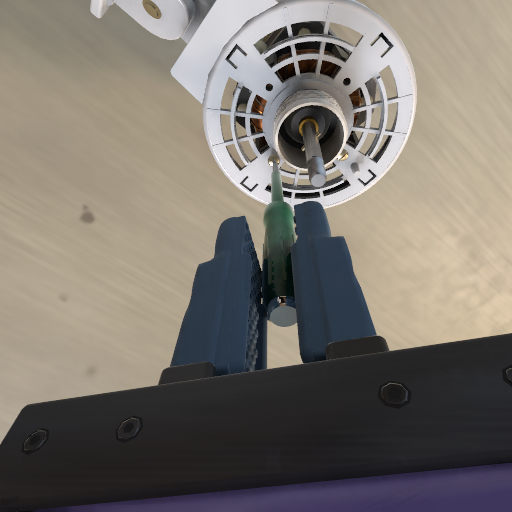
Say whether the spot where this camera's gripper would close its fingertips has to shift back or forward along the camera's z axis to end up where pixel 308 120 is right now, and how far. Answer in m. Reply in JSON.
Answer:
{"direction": "forward", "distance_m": 0.066}

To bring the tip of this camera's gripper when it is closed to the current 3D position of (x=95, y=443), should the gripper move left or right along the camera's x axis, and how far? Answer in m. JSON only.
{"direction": "left", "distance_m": 0.035}

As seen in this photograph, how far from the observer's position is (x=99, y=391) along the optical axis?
43.6 cm

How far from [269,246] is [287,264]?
0.015m

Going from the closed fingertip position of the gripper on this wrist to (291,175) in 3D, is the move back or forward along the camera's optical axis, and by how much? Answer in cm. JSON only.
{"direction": "forward", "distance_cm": 9.8}

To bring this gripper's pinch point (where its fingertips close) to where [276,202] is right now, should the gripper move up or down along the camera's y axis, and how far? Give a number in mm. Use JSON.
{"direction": "up", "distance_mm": 19}

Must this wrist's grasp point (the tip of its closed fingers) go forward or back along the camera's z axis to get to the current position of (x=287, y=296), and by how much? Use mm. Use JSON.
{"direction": "back", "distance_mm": 24}

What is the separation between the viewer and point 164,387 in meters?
0.070

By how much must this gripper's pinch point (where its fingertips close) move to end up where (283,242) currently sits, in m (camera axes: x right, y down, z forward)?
(0.003, 0.001, -0.001)

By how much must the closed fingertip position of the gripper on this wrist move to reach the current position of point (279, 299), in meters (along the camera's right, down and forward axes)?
(0.000, 0.021, -0.024)

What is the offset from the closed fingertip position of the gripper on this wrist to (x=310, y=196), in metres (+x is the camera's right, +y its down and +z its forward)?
(0.029, -0.035, 0.111)

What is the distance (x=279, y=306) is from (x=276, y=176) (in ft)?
0.341

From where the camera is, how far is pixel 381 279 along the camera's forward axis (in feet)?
1.520

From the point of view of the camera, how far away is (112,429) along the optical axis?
6.5cm

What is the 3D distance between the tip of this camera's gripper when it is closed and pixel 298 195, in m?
0.133

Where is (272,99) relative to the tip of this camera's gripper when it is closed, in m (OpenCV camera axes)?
(0.001, -0.084, 0.068)

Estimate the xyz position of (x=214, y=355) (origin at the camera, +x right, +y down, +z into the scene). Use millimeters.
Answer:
(-9, 23, 88)

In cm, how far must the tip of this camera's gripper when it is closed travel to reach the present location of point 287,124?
10.5

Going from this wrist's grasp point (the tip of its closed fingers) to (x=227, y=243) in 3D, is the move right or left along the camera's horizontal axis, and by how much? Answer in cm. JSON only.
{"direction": "left", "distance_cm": 1.8}
